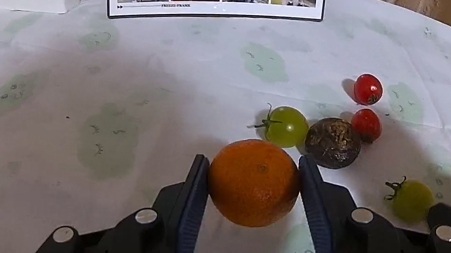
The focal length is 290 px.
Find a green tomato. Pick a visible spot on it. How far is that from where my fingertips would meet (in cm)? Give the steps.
Where the fingertips would meet: pixel (253, 162), depth ≈ 13.1 cm
Green tomato: pixel (286, 126), depth ≈ 19.2 cm
Ahead = object depth - fingertip depth = 19.2 - 13.1 = 6.1 cm
Right of the fingertips ≈ 2.2 cm
Down from the fingertips ≈ -0.9 cm
Total distance = sqrt(ahead^2 + right^2 + down^2) = sqrt(6.1^2 + 2.2^2 + (-0.9)^2) = 6.5 cm
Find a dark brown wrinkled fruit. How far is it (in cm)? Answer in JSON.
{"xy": [333, 143], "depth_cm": 18.5}
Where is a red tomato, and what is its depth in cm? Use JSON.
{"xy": [367, 124], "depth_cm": 20.8}
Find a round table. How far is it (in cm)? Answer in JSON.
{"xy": [25, 107], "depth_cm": 18.5}
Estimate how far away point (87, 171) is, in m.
0.16
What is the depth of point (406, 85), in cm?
29.7
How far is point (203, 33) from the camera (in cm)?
31.9
